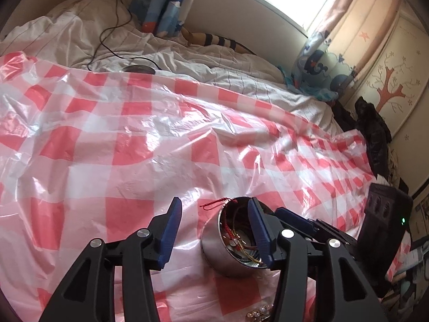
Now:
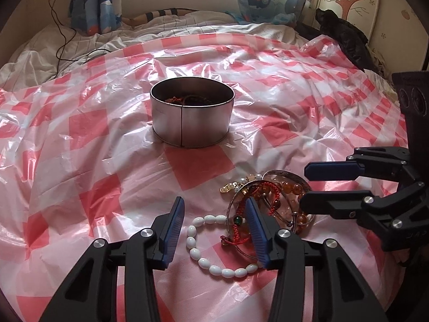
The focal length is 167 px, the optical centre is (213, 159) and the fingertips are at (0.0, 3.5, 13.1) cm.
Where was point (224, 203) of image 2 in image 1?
out of view
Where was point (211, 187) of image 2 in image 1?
[241, 313]
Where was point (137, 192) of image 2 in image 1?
[188, 315]
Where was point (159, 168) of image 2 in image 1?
[209, 299]
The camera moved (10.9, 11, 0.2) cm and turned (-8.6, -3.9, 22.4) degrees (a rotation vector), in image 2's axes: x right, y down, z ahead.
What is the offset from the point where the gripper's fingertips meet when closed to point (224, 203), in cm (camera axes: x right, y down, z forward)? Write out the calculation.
Match in image 1: out of view, so can't triangulate
Depth ≈ 14.5 cm
Right of the camera = (x − centre x) × depth ÷ focal length = (224 − 213) × 14.5 ÷ 167 = 1.0 cm
Down from the camera = (y − centre y) × depth ÷ focal length = (203 − 159) × 14.5 ÷ 167 = 3.8 cm
Offset = (right, down, depth) − fingertips = (1.0, 3.8, 14.5) − (0.0, 3.5, 13.1) = (1.0, 0.3, 1.4) cm
Between the fingers? maybe
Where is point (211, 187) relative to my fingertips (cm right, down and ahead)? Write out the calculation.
Match in image 1: (241, 313)
Lens distortion: too large to triangulate
Depth ≈ 15.2 cm
Right of the camera = (x − centre x) × depth ÷ focal length = (211 − 213) × 15.2 ÷ 167 = -0.2 cm
Down from the camera = (y − centre y) × depth ÷ focal length = (187 − 159) × 15.2 ÷ 167 = 2.5 cm
Offset = (right, down, depth) − fingertips = (-0.2, 2.5, 15.2) − (0.0, 3.5, 13.1) = (-0.2, -1.0, 2.1) cm
Between the fingers? no
